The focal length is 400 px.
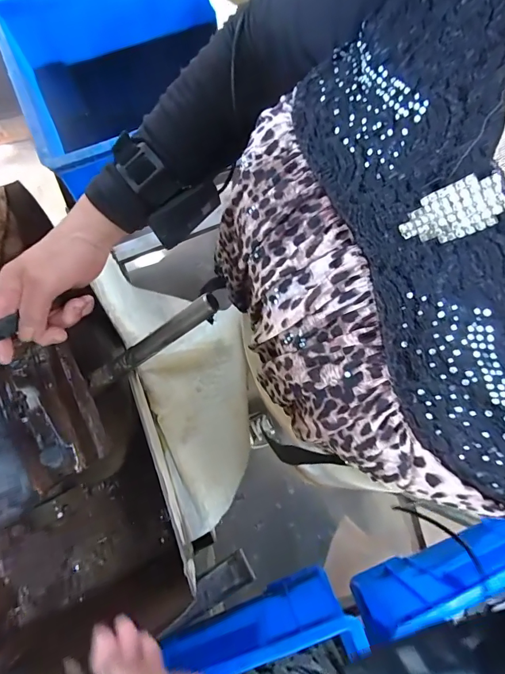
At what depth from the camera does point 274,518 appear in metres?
1.155

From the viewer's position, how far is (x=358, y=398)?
20.0 cm

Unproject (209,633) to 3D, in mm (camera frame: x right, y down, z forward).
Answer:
(-51, 332, 471)

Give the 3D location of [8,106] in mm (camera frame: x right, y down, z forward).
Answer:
(-886, -834, 1330)

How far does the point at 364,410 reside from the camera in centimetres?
19.7

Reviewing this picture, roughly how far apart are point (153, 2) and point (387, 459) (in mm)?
839

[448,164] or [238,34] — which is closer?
[448,164]

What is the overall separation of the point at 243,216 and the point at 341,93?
85 millimetres

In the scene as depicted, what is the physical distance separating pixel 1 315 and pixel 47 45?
58.6cm

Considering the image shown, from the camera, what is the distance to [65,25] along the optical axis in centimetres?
62.7

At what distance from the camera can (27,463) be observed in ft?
1.591

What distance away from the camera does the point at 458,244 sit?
0.559 feet

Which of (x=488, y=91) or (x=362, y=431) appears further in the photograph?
(x=362, y=431)

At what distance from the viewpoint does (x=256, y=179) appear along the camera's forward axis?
0.755 feet

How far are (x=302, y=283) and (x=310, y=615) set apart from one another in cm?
41.0

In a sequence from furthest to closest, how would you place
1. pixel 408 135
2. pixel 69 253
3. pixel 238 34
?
1. pixel 69 253
2. pixel 238 34
3. pixel 408 135

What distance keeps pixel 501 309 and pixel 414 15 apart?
0.442ft

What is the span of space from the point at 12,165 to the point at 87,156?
1045 mm

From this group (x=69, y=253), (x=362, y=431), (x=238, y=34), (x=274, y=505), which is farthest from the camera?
(x=274, y=505)

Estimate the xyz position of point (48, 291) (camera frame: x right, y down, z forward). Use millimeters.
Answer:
(-173, -39, 324)

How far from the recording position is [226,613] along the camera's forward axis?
52.5 centimetres

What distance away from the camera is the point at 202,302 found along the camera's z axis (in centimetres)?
34.2
